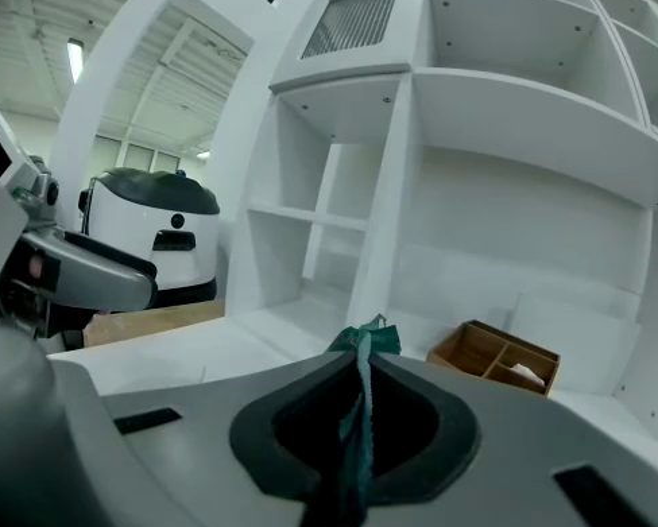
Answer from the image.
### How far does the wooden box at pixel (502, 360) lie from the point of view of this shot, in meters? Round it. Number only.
0.26

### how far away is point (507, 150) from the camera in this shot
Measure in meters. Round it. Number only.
0.30

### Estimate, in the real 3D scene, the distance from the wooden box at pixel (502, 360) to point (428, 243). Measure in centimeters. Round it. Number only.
31

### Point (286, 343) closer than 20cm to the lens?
no

